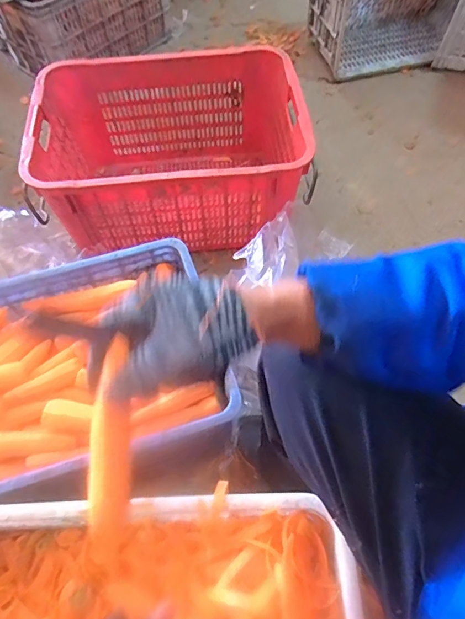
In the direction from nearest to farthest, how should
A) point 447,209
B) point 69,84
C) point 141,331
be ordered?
1. point 141,331
2. point 69,84
3. point 447,209

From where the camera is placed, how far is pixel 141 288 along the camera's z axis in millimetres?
771

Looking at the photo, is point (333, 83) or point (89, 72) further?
point (333, 83)

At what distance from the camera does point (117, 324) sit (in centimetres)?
30.7

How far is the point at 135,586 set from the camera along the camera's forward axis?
55.3cm

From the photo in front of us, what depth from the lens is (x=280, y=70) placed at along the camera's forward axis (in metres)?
1.046

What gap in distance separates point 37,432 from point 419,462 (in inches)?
21.66

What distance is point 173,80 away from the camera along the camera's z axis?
117.3 cm

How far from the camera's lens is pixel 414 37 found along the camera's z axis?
173.7 cm

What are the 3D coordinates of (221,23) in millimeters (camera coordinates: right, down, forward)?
(-42, -1113, 1659)

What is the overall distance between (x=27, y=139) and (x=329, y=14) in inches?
45.74

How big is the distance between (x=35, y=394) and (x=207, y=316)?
1.663ft

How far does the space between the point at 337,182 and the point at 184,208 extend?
0.547 metres

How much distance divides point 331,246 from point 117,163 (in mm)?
698

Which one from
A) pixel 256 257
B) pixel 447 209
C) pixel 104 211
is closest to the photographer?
pixel 256 257

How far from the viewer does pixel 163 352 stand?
0.966 feet

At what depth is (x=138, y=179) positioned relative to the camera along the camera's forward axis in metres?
0.846

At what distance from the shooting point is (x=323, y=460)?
0.433 meters

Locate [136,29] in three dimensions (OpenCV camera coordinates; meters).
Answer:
(-0.353, -1.026, 1.559)

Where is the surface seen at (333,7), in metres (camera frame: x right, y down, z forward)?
(0.341, -1.018, 1.434)

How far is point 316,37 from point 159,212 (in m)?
1.104

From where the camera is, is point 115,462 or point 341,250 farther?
point 341,250
